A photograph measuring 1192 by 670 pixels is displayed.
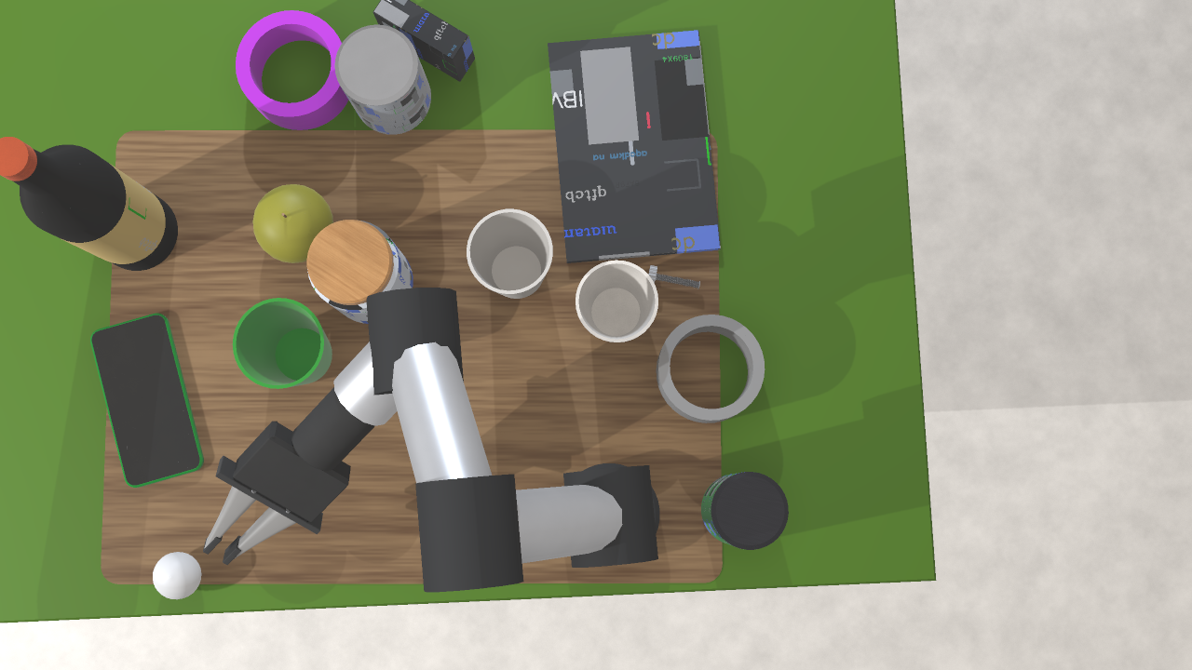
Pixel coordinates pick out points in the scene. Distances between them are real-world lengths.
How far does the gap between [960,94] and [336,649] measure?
1.266 meters

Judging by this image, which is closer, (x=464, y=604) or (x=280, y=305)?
(x=280, y=305)

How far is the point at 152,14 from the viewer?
4.519 ft

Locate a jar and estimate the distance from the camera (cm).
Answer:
(356, 266), 122.1 cm

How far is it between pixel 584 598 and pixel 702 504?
844 mm

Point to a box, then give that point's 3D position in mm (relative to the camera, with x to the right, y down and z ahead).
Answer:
(428, 35), at (-153, -275, 1302)

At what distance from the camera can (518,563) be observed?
0.996 m

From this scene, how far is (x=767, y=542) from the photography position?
1.200 metres

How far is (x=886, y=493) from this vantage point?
1325 mm

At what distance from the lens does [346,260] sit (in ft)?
4.007

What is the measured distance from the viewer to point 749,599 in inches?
82.87

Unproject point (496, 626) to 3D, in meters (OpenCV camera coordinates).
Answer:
(-0.147, 0.432, 2.100)

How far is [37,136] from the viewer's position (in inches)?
53.69

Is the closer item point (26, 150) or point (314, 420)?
point (26, 150)

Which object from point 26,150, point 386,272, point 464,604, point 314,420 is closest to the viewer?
point 26,150

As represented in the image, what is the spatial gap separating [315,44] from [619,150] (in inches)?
12.35

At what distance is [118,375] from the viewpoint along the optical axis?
1.328 meters

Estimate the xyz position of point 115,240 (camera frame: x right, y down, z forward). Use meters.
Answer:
(-0.415, -0.082, 1.224)

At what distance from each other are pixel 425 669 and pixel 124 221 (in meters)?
1.072
